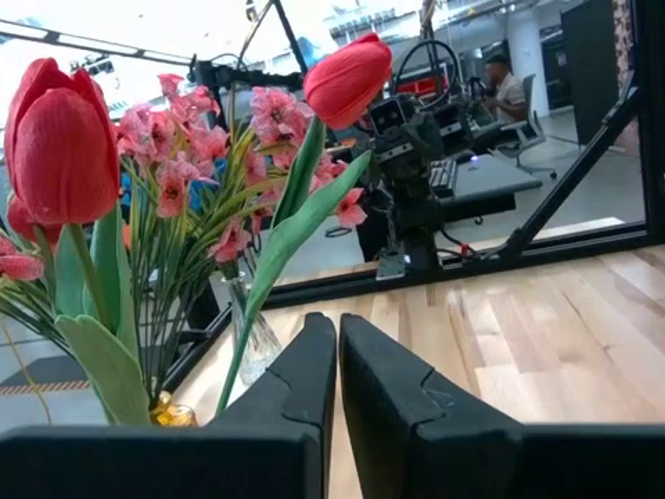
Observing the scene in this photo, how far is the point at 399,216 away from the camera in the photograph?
2.461 feet

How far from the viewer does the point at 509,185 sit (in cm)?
111.0

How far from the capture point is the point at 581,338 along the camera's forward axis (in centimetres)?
51.5

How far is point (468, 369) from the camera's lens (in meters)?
0.507

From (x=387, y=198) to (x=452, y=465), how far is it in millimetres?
725

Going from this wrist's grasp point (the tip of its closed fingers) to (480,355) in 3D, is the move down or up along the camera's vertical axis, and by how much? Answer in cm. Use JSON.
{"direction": "down", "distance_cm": 10.2}

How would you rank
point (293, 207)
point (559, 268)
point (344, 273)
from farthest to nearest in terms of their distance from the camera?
point (344, 273)
point (559, 268)
point (293, 207)

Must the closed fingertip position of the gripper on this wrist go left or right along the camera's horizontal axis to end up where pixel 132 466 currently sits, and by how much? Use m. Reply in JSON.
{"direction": "left", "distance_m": 0.017}

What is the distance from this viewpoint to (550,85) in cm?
469.3

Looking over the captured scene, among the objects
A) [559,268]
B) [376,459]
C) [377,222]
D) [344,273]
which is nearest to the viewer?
[376,459]

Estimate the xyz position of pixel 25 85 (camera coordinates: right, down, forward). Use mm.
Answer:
(-83, -45, 115)

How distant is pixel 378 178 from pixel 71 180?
517mm

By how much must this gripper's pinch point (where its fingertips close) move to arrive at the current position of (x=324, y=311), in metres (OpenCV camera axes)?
(-0.016, 0.085, 0.659)

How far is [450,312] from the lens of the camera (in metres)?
0.652

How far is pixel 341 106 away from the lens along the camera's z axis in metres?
0.210

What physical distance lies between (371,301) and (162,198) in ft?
1.685

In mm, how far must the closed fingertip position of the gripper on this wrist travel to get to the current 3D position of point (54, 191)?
89

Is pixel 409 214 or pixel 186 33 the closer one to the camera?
pixel 409 214

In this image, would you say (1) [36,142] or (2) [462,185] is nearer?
(1) [36,142]

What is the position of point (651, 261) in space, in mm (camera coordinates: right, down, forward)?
(446, 17, 661)

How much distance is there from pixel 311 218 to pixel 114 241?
0.290 feet

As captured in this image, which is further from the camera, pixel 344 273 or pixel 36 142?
pixel 344 273

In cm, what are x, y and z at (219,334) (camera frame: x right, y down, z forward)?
(-19.7, 14.8, 76.7)

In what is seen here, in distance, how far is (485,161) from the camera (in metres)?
1.472

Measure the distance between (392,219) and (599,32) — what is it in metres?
4.928

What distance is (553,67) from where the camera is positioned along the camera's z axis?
4650 mm

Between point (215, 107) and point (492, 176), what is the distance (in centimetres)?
104.4
